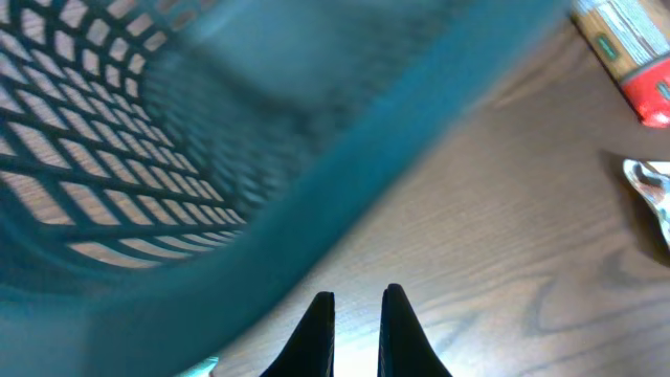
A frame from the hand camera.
I want to know how far the spot at [549, 267] is from the camera. Measure in mm.
Answer:
Somewhere near 330 millimeters.
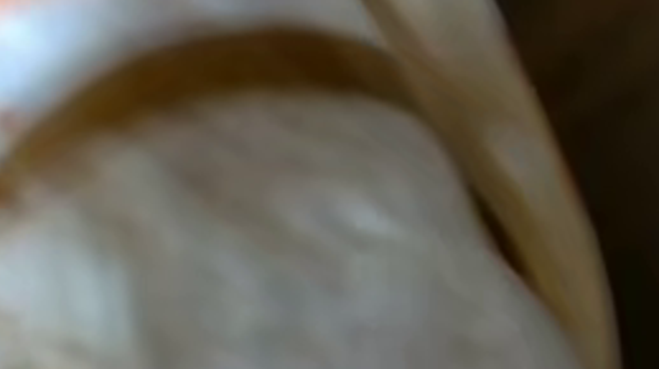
I want to know how far the spot at [617, 176] is from the camera. Measure in mm.
Answer:
Somewhere near 89 millimeters.
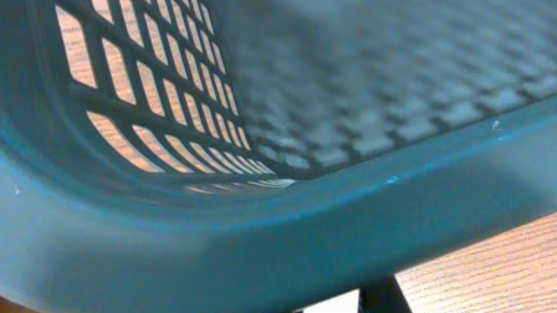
I want to know how far the spot at [239, 306] is from the camera. Measure in mm.
Answer:
Somewhere near 77 millimeters.
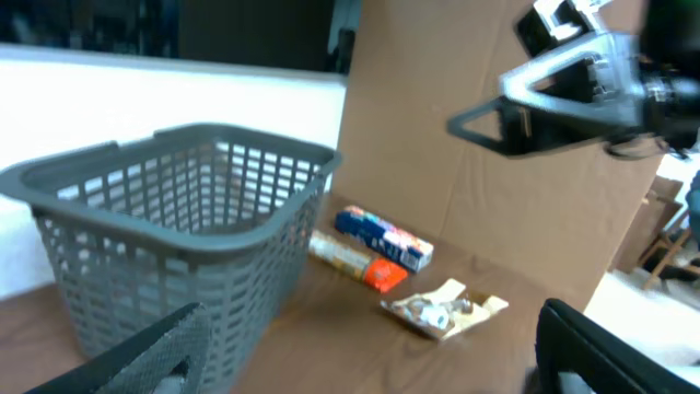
I want to know how far the spot at [334, 32] is from the camera. Measure in mm.
Answer:
Somewhere near 1035 millimeters.
